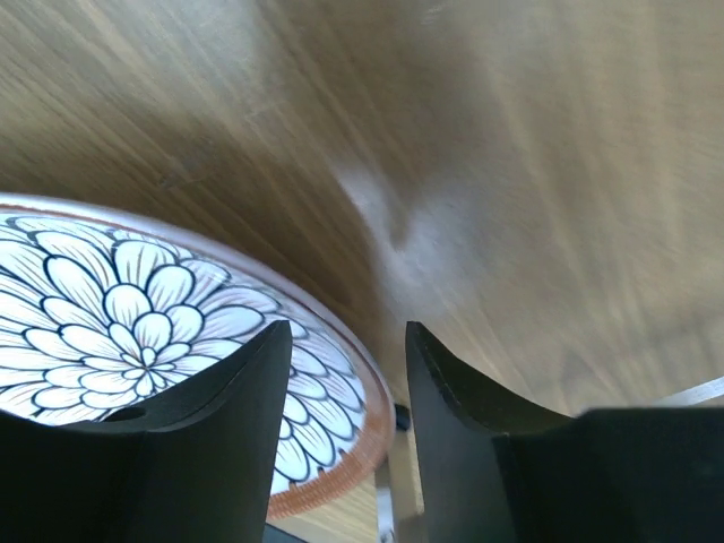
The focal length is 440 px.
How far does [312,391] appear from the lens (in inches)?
7.69

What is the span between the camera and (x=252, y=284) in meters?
0.150

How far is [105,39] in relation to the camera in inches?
4.40

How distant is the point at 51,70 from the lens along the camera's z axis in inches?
4.58

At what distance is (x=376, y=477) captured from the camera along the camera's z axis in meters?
0.213

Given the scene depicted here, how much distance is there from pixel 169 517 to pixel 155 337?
0.126 metres

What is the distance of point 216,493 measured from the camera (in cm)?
7.5

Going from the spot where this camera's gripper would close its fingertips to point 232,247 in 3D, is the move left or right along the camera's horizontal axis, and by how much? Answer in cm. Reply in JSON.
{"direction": "left", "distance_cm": 4.1}

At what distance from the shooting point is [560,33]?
0.114 m

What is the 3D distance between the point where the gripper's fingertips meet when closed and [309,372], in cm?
4.7

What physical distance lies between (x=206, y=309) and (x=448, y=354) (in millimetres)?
96

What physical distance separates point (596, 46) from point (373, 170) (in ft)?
0.226

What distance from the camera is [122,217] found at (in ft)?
0.337

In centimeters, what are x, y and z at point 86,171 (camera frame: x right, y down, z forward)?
(-8.6, -3.3, 13.6)

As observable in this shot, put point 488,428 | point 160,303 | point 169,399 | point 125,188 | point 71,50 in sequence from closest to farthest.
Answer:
point 488,428 → point 169,399 → point 71,50 → point 125,188 → point 160,303

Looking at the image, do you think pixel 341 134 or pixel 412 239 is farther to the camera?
pixel 412 239

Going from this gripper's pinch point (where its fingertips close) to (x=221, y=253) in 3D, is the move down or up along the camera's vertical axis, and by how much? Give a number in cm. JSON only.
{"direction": "up", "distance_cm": 2.4}

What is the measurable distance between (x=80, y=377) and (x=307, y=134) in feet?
0.490

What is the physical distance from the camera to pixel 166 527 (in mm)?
62

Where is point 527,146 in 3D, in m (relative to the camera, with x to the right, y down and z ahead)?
(0.050, -0.040, 0.135)

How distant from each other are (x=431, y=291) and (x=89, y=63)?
0.429 feet

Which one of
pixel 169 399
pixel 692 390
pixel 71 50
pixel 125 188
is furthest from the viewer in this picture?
pixel 692 390

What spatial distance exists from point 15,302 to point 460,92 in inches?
6.69

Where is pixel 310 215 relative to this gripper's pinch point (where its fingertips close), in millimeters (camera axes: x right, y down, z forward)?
(-12, -39, 0)

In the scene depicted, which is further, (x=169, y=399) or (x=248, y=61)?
(x=248, y=61)

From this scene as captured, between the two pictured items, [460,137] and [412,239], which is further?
[412,239]

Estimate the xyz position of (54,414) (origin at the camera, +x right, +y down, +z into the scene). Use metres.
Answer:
(-0.147, 0.065, 0.208)
